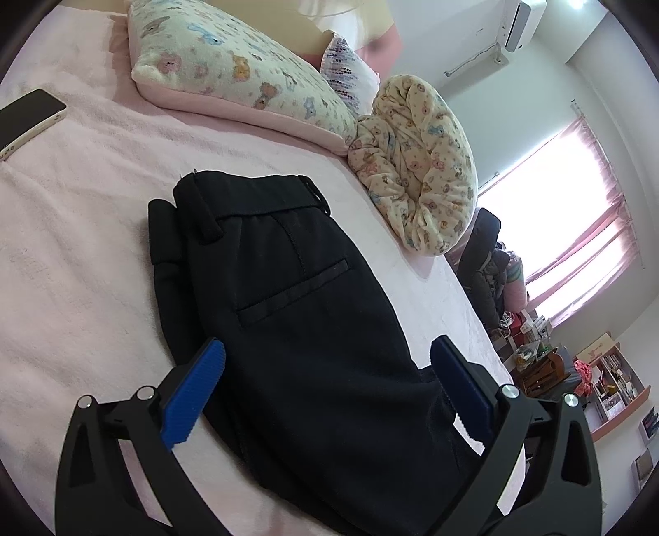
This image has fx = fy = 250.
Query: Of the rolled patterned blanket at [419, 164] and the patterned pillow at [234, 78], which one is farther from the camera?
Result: rolled patterned blanket
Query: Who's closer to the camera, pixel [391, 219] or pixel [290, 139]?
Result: pixel [290, 139]
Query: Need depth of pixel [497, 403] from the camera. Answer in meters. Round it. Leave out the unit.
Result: 0.06
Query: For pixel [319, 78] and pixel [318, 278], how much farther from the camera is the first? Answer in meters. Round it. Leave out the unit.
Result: 0.36
